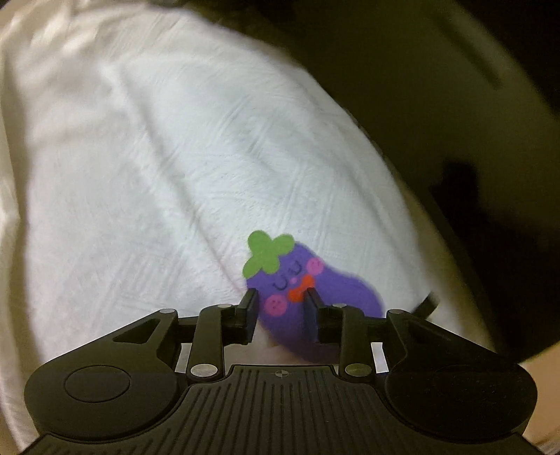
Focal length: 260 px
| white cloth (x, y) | (140, 174) |
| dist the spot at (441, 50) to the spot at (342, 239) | 9.2 inches |
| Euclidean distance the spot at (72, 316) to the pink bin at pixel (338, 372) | not in view |
